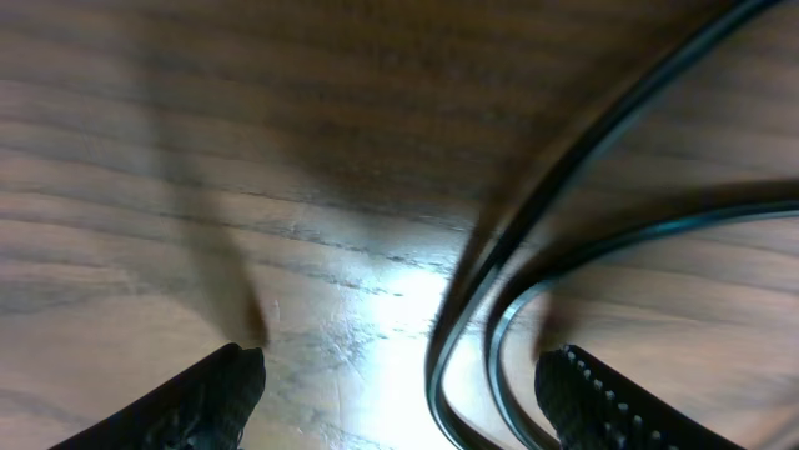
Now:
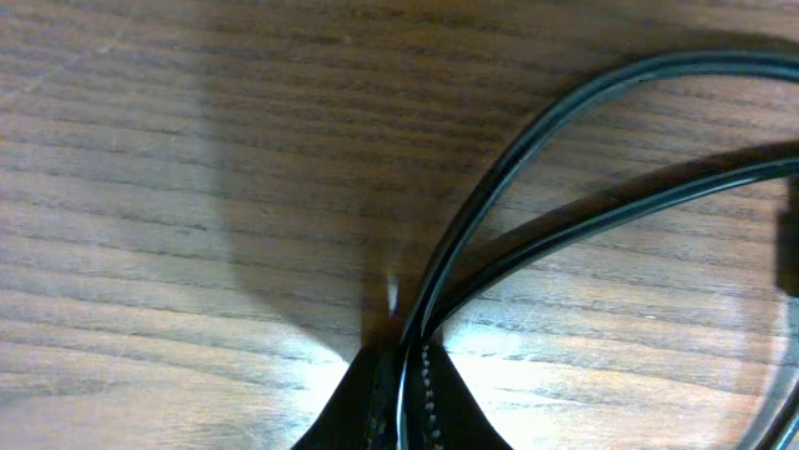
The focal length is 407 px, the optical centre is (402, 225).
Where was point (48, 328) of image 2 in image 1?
[128, 216]
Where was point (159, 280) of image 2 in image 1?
[256, 160]
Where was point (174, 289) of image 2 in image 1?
[272, 172]
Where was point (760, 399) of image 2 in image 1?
out of view
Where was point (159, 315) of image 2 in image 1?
[251, 204]
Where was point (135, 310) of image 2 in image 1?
[225, 197]
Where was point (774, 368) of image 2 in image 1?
out of view
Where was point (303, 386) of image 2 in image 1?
[400, 293]
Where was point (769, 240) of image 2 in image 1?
out of view
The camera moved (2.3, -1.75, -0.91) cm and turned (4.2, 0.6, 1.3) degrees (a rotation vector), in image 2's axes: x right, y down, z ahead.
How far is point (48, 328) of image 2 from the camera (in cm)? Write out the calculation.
Match in image 1: (128, 216)
Lens distortion: small
Corrected for the turn = (128, 216) rotated by (-4.2, -0.6, -1.3) degrees = (122, 252)
Disparity in y = 252 − 328 = -76 px
Pixels from centre = 252 − 225 = 27 px
Depth = (focal length × move down − pixels from centre × move ahead) / disparity = (407 × (-1.75) − 27 × (-0.91)) / (-76) = (-712.25 − (-24.57)) / (-76) = -687.68 / (-76) = 9.0 cm
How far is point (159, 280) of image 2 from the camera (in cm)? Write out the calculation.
Match in image 1: (256, 160)
Lens distortion: small
Corrected for the turn = (256, 160) rotated by (-4.2, -0.6, -1.3) degrees = (251, 193)
Disparity in x = 251 − 159 = 92 px
Pixels from centre = 251 − 402 = -151 px
Depth = (focal length × move right − pixels from centre × move ahead) / disparity = (407 × 2.3 − (-151) × (-0.91)) / 92 = (936.1 − 137.41) / 92 = 798.69 / 92 = 8.7 cm
